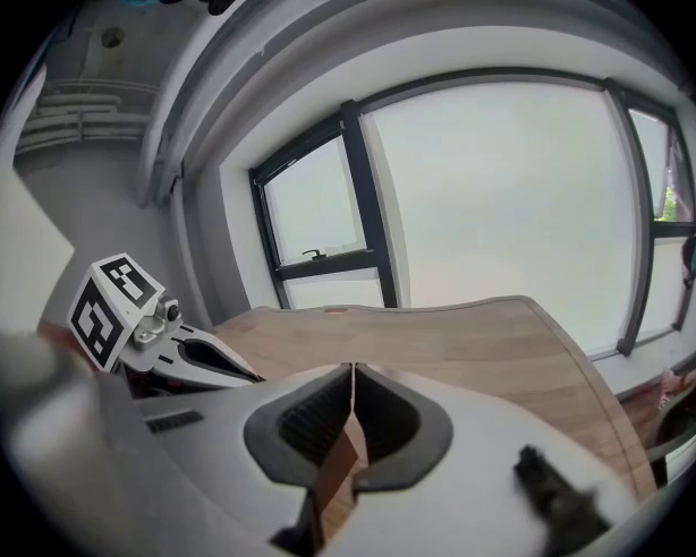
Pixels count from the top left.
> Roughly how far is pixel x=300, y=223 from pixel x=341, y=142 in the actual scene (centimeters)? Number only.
60.0
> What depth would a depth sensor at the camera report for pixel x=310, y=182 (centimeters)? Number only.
104.3
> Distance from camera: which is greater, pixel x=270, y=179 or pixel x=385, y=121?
pixel x=270, y=179
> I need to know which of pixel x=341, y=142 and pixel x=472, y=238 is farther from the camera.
pixel x=341, y=142
